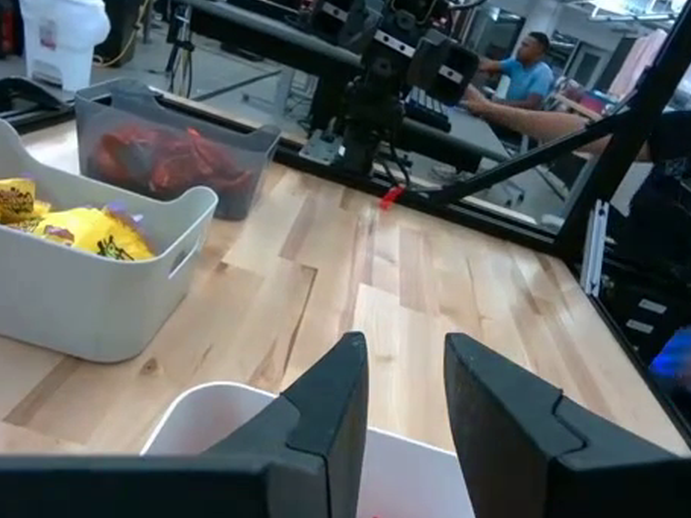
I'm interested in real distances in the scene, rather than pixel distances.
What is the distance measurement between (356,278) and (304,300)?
0.264ft

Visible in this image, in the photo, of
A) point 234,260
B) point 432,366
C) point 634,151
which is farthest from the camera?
point 634,151

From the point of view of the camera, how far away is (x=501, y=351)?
465 millimetres

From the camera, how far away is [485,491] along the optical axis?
8.0 cm

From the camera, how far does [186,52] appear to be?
1.170 metres

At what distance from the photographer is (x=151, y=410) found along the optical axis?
0.950 ft

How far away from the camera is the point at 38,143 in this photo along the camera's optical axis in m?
0.549

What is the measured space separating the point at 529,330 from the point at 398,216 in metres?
0.259

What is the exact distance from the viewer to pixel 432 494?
225 mm

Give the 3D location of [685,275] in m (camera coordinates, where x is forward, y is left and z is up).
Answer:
(0.776, -0.554, -0.027)

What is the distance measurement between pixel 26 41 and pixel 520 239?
3.790 metres

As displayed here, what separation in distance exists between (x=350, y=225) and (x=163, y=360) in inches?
13.23

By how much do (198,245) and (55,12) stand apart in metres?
3.671

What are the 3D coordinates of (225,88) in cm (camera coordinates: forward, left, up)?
(387.1, 93.1, 132.1)

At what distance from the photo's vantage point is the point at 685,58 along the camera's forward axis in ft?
2.041

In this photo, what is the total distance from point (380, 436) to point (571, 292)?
1.727ft

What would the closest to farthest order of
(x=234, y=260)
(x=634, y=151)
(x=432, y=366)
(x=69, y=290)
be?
(x=69, y=290), (x=432, y=366), (x=234, y=260), (x=634, y=151)

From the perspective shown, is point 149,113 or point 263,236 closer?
point 263,236

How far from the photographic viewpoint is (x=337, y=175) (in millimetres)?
749

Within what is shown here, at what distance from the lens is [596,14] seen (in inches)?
136.65

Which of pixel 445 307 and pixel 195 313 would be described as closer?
pixel 195 313

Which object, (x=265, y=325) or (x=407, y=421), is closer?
(x=407, y=421)

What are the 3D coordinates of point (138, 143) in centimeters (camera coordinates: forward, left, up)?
(49.1, 20.3, 11.3)
